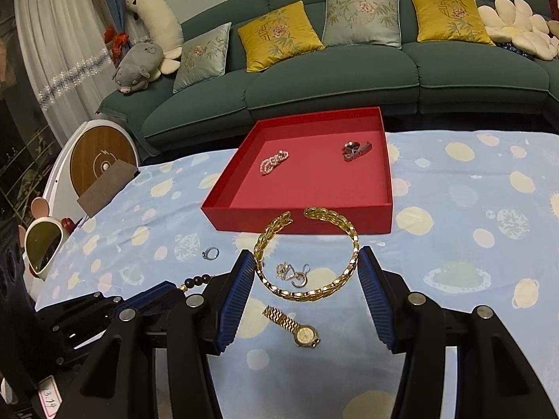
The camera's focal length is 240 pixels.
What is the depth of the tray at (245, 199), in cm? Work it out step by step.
Actual size ≈ 25.1 cm
Opposite edges: (224, 170), (389, 170)
Apparent size = 389 − 224 = 165 px
Distance from the camera = focal length × actual size / apparent size = 240 × 25.1 / 165 = 36.5 cm
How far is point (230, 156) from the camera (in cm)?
49.4
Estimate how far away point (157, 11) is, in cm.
124.4
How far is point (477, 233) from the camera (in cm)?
22.6
